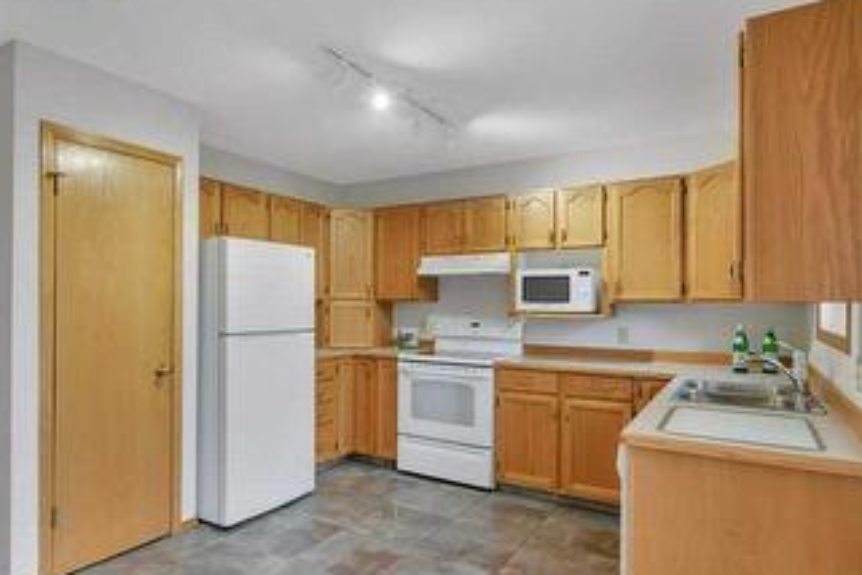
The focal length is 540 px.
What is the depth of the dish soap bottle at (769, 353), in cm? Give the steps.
Endpoints: (768, 329), (771, 373)
Actual span: about 26.0 cm
Span in the image = sqrt((771 - 768)^2 + (373 - 329)^2) = 44 px
Depth = focal length * actual span / span in the image = 540 * 26.0 / 44 = 319.1 cm
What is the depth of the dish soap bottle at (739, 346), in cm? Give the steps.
Endpoints: (740, 324), (740, 373)
Actual span: about 30.1 cm
Span in the image = 373 - 324 = 49 px
Depth = focal length * actual span / span in the image = 540 * 30.1 / 49 = 331.7 cm
